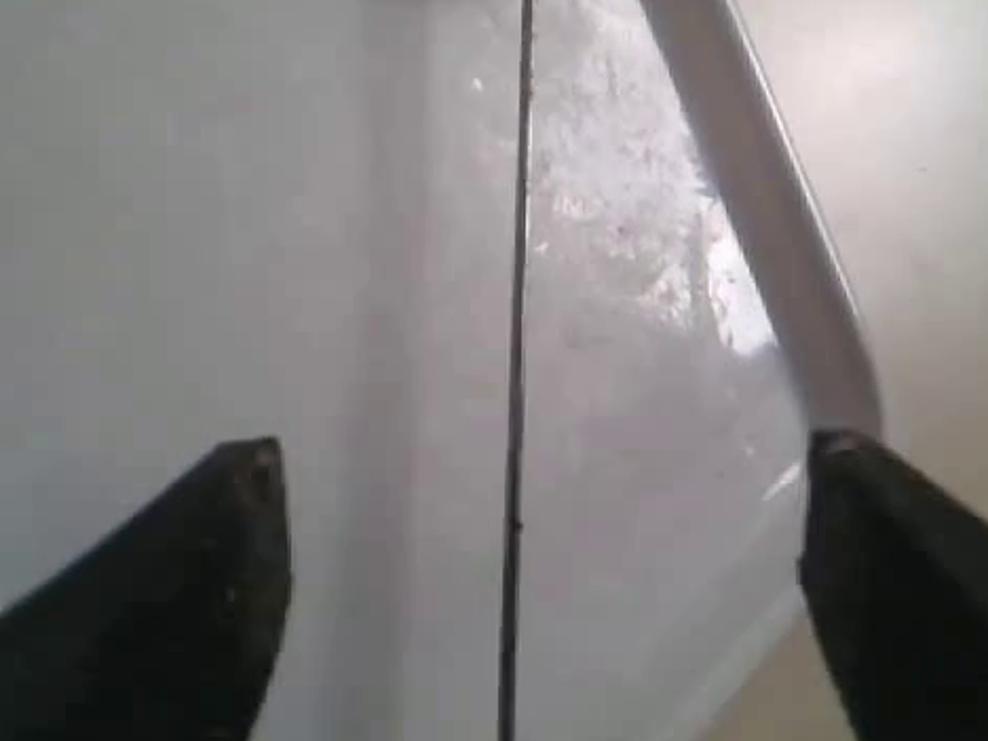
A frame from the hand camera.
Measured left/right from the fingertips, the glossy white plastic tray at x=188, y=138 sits 53 millimeters left.
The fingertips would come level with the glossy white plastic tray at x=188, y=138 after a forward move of 48 millimeters.
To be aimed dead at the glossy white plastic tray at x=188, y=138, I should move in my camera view up.
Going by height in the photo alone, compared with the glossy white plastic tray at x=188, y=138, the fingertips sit lower.
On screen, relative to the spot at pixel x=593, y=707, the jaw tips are higher.
